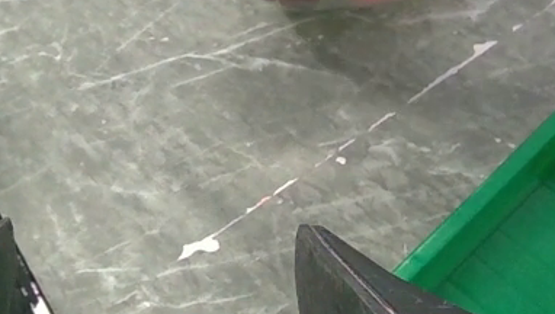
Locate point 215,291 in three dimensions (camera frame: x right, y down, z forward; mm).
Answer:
(-48, 101, 471)

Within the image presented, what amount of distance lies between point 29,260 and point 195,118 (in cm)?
18.4

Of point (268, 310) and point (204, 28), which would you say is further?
point (204, 28)

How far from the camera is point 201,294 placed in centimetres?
47.0

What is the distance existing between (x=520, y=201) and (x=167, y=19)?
0.346 metres

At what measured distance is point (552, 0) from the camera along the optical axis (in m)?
0.593

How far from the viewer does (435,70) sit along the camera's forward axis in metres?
0.562

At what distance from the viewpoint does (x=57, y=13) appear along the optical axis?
2.017 ft

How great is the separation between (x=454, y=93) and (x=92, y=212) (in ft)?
1.034

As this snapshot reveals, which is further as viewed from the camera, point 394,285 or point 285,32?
point 285,32

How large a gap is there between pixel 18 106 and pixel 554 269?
459mm

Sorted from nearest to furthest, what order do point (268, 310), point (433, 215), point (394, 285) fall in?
point (394, 285), point (268, 310), point (433, 215)

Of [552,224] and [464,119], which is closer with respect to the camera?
[552,224]

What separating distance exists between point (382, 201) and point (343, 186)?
32mm

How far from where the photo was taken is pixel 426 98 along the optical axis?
54.8cm

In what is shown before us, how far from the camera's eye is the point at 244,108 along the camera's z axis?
55.0 cm

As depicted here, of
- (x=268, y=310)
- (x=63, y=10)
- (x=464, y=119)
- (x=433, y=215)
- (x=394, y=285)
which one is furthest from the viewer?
(x=63, y=10)

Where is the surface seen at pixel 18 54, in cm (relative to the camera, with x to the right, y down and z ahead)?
(-25.6, -10.1, 59.1)

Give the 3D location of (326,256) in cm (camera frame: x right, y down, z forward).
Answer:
(0.9, 1.9, 12.3)

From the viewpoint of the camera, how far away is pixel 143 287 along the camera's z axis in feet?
1.554

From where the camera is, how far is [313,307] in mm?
133

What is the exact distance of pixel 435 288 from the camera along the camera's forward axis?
463 mm

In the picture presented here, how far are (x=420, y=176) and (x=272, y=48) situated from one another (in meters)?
0.175
